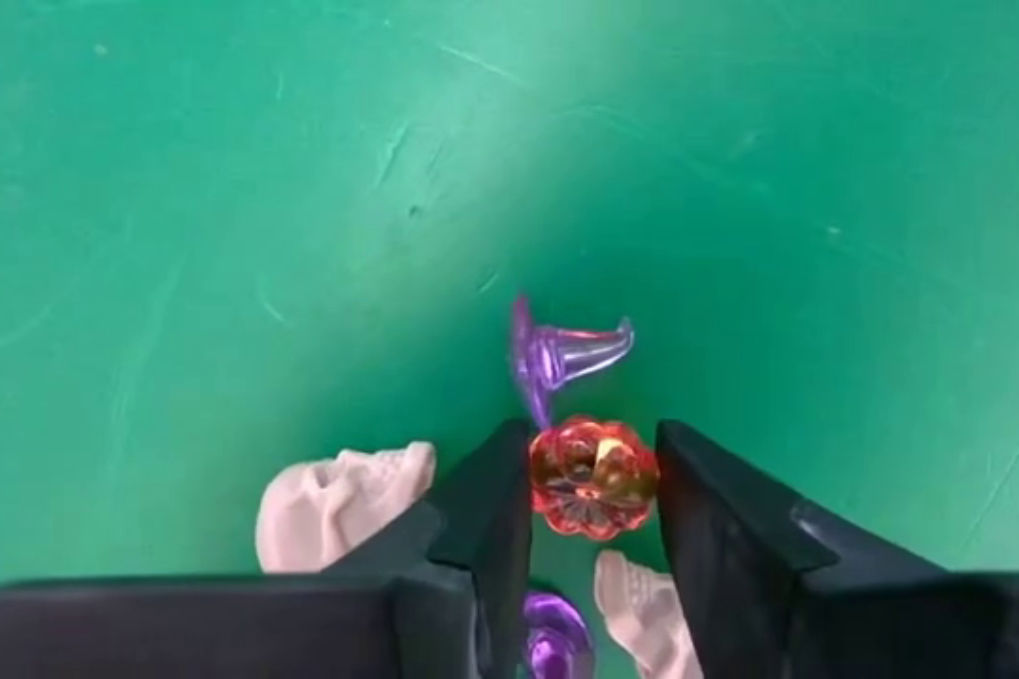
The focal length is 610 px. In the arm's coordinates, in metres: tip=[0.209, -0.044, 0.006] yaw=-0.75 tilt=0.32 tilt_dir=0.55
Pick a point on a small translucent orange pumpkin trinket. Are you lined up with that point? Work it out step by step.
Small translucent orange pumpkin trinket: at (591, 478)
Going straight down, the gripper lands at: (594, 451)
Offset right in the picture ≈ -0.003 m
Offset up in the picture ≈ -0.001 m
Picture right, in the arm's axes = (cos(yaw), sin(yaw)) = (cos(-0.75), sin(-0.75)) = (0.732, -0.682)
Picture up, in the arm's axes = (-sin(yaw), cos(yaw)) = (0.682, 0.732)
Move = offset right × picture right + offset up × picture up = -0.003 × (0.732, -0.682) + (-0.001) × (0.682, 0.732) = (-0.003, 0.001) m
Target = tip + move = (0.209, -0.044) + (-0.003, 0.001) = (0.206, -0.043) m
Distance to move = √((-0.003)² + 0.001²) = 0.003 m
Lined up (within 0.02 m)? 0.003 < 0.02, so yes
